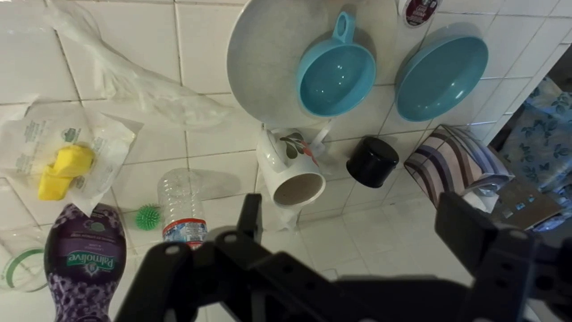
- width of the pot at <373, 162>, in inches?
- Around 3 in, I'd say.
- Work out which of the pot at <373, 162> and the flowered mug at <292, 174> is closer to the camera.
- The flowered mug sits closer.
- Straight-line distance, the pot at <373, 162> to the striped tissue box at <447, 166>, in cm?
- About 17 cm, straight-line.
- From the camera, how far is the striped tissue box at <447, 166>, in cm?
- Roughly 61 cm.
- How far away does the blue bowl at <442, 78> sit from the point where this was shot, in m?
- Approximately 0.51 m.
